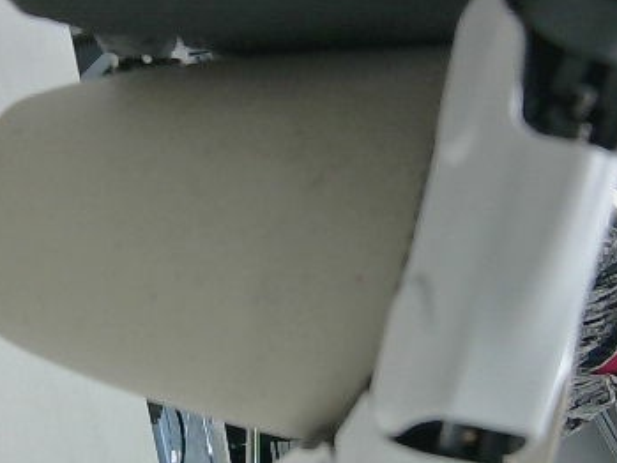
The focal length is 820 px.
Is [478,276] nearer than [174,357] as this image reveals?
Yes

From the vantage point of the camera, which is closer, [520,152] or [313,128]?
[520,152]

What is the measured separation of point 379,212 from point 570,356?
0.030m

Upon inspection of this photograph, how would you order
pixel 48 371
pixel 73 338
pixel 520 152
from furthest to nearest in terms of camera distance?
pixel 48 371 → pixel 73 338 → pixel 520 152

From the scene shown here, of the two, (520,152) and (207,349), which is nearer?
(520,152)

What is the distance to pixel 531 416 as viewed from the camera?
3.39 inches

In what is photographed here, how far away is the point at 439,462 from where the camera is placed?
8.9 centimetres

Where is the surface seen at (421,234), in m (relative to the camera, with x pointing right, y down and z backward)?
(0.012, 0.000, -0.086)

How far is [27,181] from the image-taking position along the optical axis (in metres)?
0.132

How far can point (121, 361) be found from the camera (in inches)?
4.93

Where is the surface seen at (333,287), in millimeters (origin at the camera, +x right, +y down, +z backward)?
(3, 7, -106)

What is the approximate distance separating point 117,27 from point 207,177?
1.02 inches

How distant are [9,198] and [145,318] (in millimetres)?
34

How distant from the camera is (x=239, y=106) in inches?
4.62

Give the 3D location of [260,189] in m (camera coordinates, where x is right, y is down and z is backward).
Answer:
(-0.007, -0.006, -0.111)

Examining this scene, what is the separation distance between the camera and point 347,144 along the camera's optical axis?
4.25 inches

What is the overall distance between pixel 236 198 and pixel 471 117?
0.042 metres

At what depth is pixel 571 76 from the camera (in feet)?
0.249

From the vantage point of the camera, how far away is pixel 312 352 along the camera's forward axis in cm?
10.8

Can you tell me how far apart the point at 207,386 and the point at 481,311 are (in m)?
0.050

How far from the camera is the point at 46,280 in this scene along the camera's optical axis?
0.128 metres

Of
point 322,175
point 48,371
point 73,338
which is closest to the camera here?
point 322,175

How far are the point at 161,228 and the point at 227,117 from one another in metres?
0.019
